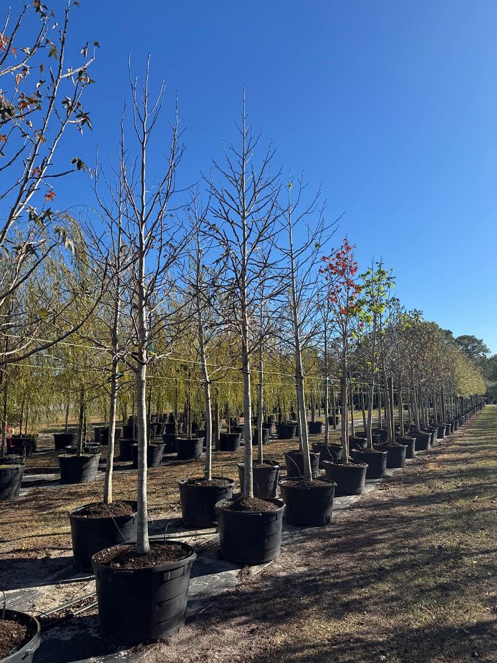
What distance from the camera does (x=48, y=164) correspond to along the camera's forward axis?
8.04 feet

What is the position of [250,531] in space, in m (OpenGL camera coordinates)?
(0.02, -2.04, -4.63)

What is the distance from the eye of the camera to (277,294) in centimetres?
566

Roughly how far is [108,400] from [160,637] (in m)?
7.85

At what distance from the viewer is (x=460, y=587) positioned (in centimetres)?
403

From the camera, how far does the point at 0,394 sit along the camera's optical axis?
8711 millimetres

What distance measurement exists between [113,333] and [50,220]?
283 centimetres

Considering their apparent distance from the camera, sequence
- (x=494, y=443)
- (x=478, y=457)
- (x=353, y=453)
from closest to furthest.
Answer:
1. (x=353, y=453)
2. (x=478, y=457)
3. (x=494, y=443)

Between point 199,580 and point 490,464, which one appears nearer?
point 199,580

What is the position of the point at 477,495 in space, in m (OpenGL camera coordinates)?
(3.85, -2.76, -7.62)

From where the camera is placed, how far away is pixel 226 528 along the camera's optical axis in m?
4.75

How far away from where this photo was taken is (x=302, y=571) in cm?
450

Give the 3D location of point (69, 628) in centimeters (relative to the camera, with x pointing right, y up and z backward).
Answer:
(-134, -222, -338)

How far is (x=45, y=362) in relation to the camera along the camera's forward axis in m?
9.79

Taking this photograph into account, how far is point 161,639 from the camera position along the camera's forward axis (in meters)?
3.20

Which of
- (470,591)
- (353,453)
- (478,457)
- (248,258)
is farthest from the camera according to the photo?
(478,457)

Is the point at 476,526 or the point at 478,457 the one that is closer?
the point at 476,526

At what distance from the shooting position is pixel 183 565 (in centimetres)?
334

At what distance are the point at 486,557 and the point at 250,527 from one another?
2493 millimetres

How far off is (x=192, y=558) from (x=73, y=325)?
5.76 meters

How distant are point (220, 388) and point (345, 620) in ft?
31.7

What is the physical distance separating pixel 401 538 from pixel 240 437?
949 centimetres
